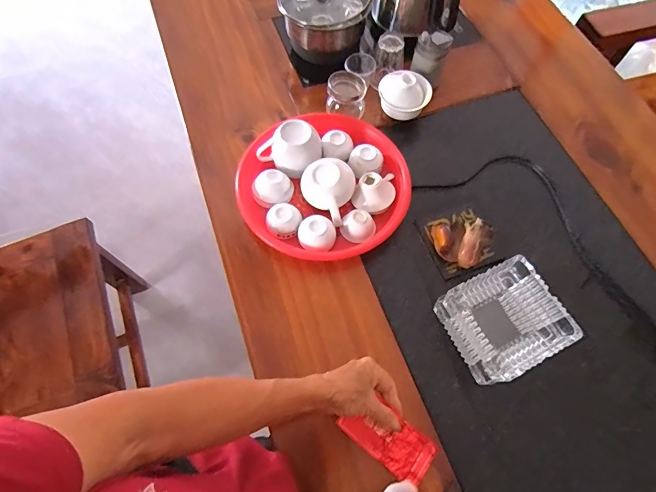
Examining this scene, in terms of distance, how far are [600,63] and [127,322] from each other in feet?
4.31

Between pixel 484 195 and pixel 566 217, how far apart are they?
12.6 centimetres

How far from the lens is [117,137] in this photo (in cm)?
155.0

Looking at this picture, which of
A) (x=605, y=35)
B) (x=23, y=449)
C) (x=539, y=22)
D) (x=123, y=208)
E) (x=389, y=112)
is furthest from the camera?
(x=123, y=208)

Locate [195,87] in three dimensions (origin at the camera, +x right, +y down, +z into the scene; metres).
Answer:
(-0.237, -0.283, 0.709)

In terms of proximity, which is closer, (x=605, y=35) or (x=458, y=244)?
(x=458, y=244)

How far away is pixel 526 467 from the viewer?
465 millimetres

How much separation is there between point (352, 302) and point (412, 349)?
0.10 m

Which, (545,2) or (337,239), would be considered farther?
(545,2)

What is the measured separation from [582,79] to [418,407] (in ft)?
2.10

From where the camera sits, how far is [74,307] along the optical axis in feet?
2.96

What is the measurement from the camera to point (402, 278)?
0.56 meters

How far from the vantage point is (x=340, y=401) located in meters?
0.42

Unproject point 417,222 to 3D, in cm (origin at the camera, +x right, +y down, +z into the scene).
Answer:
(13.5, -3.6, 60.0)

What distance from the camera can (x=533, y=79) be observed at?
724 mm

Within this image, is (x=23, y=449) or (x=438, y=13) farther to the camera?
(x=438, y=13)

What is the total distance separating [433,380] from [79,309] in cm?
80.3

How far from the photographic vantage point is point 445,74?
745 millimetres

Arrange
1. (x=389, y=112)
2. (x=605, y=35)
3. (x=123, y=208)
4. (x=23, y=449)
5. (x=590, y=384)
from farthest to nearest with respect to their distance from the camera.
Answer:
1. (x=123, y=208)
2. (x=605, y=35)
3. (x=389, y=112)
4. (x=590, y=384)
5. (x=23, y=449)

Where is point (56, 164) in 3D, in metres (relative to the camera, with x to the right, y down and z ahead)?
(-0.987, -0.296, 1.445)

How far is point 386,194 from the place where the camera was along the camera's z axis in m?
0.58

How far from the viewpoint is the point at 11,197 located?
142.7 cm

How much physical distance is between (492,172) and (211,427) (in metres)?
0.55
